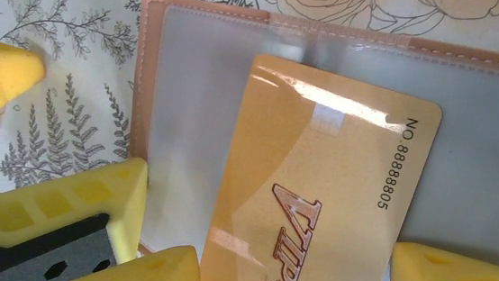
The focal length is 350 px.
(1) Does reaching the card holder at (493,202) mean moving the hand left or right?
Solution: Right.
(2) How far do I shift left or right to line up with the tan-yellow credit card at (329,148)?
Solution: Right: 1.0 cm.
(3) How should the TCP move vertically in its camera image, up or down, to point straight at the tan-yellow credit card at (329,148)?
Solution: Up.
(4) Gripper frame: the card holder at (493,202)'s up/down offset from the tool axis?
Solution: Up: 1.9 cm.
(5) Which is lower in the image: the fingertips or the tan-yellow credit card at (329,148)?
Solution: The fingertips.
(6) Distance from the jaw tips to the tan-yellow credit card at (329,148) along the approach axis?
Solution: 1.8 cm.
